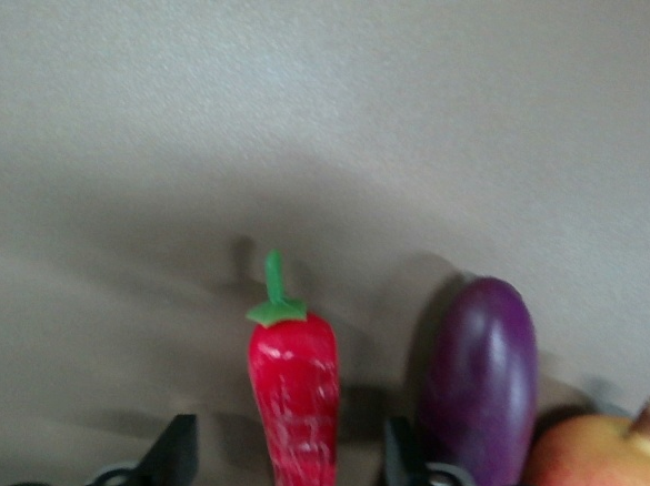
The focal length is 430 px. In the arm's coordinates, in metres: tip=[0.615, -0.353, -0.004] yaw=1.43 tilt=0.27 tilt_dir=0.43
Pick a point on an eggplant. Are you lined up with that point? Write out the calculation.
Eggplant: pixel (477, 404)
Where the gripper would land: (292, 433)
Offset right in the image ≈ 0.057 m
Offset up in the image ≈ 0.027 m
Image right, in the arm's axes = (cos(yaw), sin(yaw)) = (cos(1.43), sin(1.43)) = (0.140, 0.990)
Image up, in the arm's axes = (-sin(yaw), cos(yaw)) = (-0.990, 0.140)
Move = offset right × image right + offset up × image up = 0.057 × (0.140, 0.990) + 0.027 × (-0.990, 0.140) = (-0.019, 0.060) m
Target = tip + move = (0.615, -0.353) + (-0.019, 0.060) = (0.596, -0.293) m
Distance to move = √((-0.019)² + 0.060²) = 0.063 m
Lined up (within 0.02 m)? 0.063 ≥ 0.02, so no
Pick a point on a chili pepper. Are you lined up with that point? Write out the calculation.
Chili pepper: pixel (291, 346)
Where the gripper would land: (292, 433)
Offset right in the image ≈ 0.000 m
Offset up in the image ≈ 0.043 m
Image right, in the arm's axes = (cos(yaw), sin(yaw)) = (cos(1.43), sin(1.43)) = (0.140, 0.990)
Image up, in the arm's axes = (-sin(yaw), cos(yaw)) = (-0.990, 0.140)
Move = offset right × image right + offset up × image up = 0.000 × (0.140, 0.990) + 0.043 × (-0.990, 0.140) = (-0.043, 0.006) m
Target = tip + move = (0.615, -0.353) + (-0.043, 0.006) = (0.572, -0.347) m
Distance to move = √((-0.043)² + 0.006²) = 0.043 m
Lined up (within 0.02 m)? 0.043 ≥ 0.02, so no
